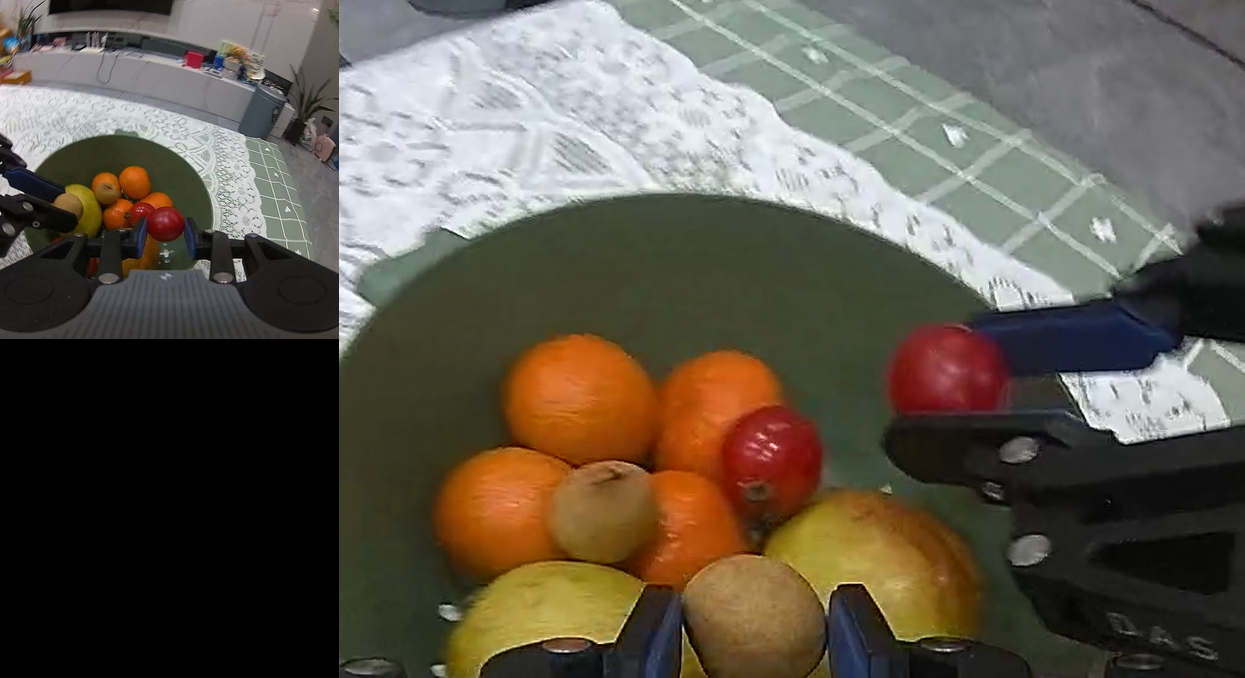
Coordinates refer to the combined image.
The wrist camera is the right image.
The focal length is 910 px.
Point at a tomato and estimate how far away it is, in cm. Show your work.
Pixel: (946, 369)
Edge pixels: (887, 370), (1005, 367)
Span in the image = √((1005 - 887)² + (370 - 367)²) = 118 px
Actual span ≈ 2.8 cm
Depth = focal length × actual span / span in the image = 910 × 2.8 / 118 = 21.6 cm
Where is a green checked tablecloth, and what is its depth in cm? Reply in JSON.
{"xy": [883, 107], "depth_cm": 48.3}
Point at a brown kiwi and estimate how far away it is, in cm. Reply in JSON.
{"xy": [755, 623], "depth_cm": 14.9}
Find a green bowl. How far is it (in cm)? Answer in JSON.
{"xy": [664, 264], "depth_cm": 27.3}
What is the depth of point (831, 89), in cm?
48.6
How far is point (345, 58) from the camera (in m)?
1.22
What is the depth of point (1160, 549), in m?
0.13
